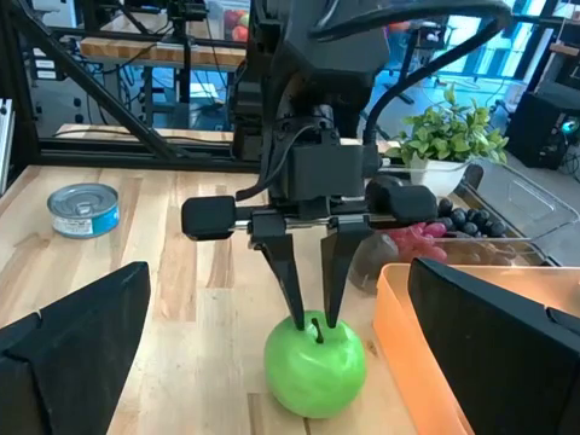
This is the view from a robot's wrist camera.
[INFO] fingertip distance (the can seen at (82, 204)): 44 centimetres
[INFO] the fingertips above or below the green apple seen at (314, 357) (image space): above
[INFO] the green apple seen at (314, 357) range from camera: 29 centimetres
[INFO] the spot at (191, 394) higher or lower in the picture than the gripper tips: lower
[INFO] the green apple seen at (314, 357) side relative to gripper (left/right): right
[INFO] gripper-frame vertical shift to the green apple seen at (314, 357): down 14 centimetres
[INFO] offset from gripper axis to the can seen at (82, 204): left 22 centimetres, down 11 centimetres
